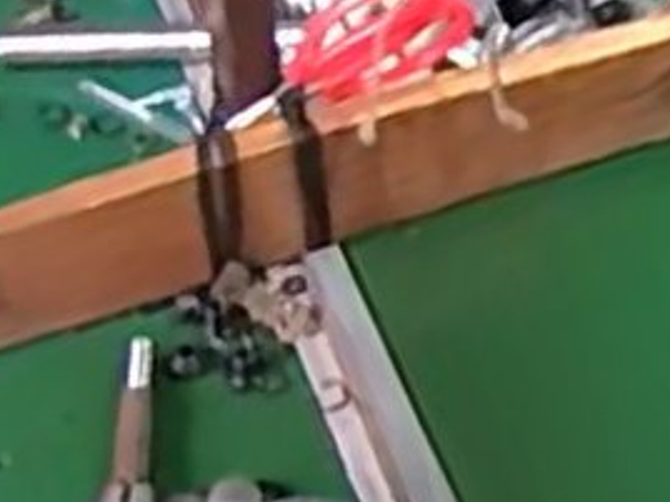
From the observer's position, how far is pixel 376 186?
883 mm

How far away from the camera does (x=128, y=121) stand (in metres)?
0.982

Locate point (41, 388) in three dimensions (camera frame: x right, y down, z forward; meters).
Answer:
(-0.147, 0.069, 0.856)

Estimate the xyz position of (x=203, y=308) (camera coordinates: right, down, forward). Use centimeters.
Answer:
(-6.8, 3.0, 88.9)

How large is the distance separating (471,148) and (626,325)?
133 millimetres

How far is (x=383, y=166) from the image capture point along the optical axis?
87.2cm

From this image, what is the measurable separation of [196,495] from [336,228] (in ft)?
0.571

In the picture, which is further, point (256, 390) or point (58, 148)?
point (58, 148)

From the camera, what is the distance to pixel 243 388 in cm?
86.1

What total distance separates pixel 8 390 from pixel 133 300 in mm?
79

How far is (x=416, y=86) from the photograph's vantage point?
2.785 feet

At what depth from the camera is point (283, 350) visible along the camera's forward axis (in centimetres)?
87.5

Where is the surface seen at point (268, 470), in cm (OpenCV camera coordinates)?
(-3.3, 10.8, 83.2)

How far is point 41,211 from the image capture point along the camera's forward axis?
81.4 centimetres

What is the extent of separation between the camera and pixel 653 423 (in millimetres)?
898

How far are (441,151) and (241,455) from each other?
0.187 metres

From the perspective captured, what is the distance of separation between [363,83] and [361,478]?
0.630ft

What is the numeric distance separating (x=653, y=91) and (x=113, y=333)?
0.312 m

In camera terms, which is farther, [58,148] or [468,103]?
[58,148]

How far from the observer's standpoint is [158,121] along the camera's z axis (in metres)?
0.979
